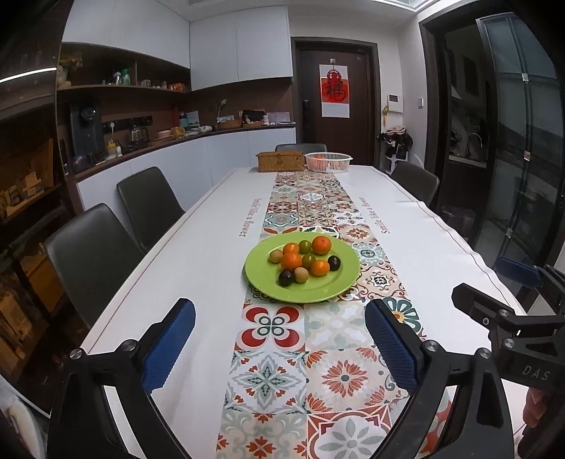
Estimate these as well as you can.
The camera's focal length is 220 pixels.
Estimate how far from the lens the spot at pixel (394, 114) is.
Around 190.6 centimeters
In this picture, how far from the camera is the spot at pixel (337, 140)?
Around 231.2 centimeters
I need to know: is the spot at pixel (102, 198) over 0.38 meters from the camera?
Yes
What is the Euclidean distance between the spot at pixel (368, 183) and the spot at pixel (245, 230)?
Around 64.7 centimeters
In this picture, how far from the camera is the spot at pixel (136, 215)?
Around 90.8 centimeters
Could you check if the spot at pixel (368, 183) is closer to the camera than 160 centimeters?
Yes
